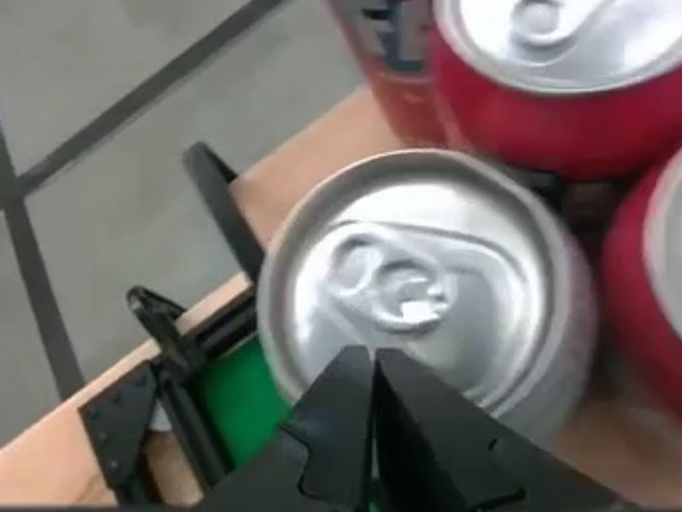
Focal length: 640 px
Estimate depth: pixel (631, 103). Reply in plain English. Along the camera's viewing axis, pixel (631, 103) is 11.3 centimeters out.
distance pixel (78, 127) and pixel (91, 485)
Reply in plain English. The actual distance between pixel (78, 127) and pixel (91, 485) is close to 147.0 centimeters.
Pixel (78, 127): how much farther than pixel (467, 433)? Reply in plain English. How much farther pixel (78, 127) is than pixel (467, 433) from the camera: 161.6 centimeters.
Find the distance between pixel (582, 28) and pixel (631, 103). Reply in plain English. The distance separating pixel (582, 28) and pixel (631, 103) is roughly 1.6 centimeters.
